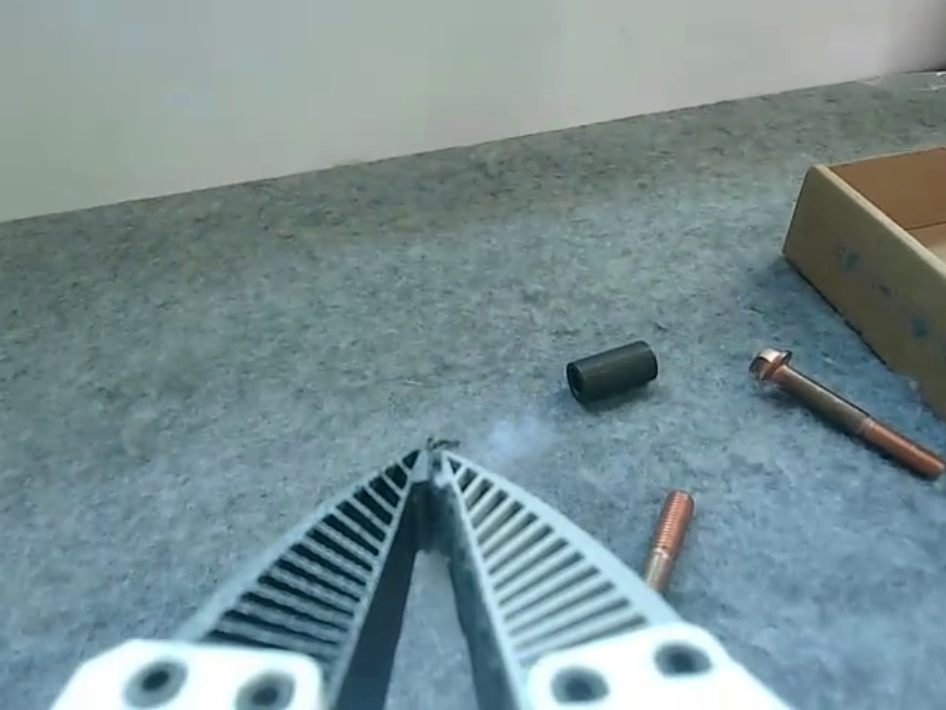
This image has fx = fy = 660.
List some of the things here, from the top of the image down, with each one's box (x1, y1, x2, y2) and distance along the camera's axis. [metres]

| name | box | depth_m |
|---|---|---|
| cardboard box | [783, 148, 946, 419] | 0.280 |
| black cylinder | [566, 340, 658, 404] | 0.274 |
| copper bolt | [749, 348, 946, 479] | 0.269 |
| copper bolt | [643, 490, 695, 593] | 0.230 |

